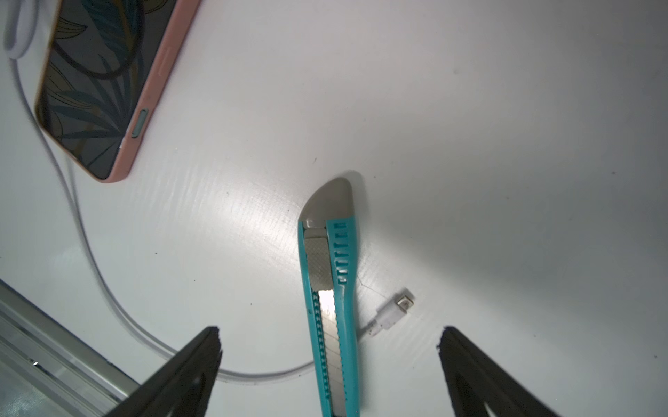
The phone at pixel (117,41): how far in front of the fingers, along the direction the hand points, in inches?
Close to 3.8 inches.
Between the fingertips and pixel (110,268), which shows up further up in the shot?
Pixel (110,268) is further up in the shot.
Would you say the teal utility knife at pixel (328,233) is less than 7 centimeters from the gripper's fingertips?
yes
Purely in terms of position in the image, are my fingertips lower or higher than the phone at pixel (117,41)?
In the image, the fingertips appear lower than the phone at pixel (117,41).
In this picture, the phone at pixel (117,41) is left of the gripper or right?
For the phone at pixel (117,41), it's left.
